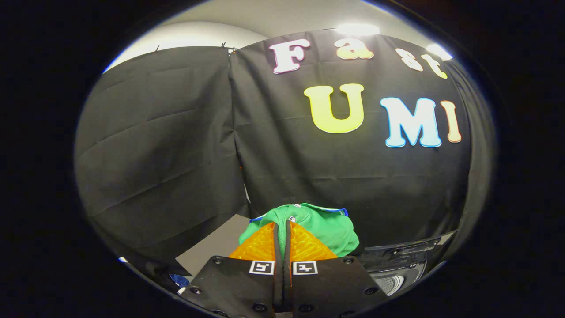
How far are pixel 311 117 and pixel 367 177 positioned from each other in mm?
496

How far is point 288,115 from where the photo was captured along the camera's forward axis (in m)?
0.783

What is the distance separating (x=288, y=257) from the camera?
0.076 m

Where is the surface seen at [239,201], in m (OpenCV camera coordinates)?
(-0.307, 0.269, 0.881)

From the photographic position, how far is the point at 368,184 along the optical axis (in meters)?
0.719

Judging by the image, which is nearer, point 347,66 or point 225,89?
point 347,66

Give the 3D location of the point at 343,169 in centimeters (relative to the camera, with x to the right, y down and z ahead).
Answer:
(31.8, 2.8, 77.0)

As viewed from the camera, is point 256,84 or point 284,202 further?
point 284,202

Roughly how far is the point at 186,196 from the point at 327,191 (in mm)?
817

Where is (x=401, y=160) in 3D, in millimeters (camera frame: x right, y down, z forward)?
(623, -31, 607)

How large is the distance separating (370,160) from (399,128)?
273mm

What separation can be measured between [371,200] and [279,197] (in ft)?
1.941

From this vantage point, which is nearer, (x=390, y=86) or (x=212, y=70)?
(x=390, y=86)

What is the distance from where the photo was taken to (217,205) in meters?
0.762

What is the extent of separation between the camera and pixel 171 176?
56.3 cm

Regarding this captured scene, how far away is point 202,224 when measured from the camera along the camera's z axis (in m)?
0.678

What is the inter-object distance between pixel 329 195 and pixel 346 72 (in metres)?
0.860

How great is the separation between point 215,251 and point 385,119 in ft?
3.114

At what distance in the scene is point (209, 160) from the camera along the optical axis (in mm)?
739

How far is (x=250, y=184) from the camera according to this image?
0.929 metres

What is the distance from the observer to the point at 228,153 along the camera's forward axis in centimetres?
82.7
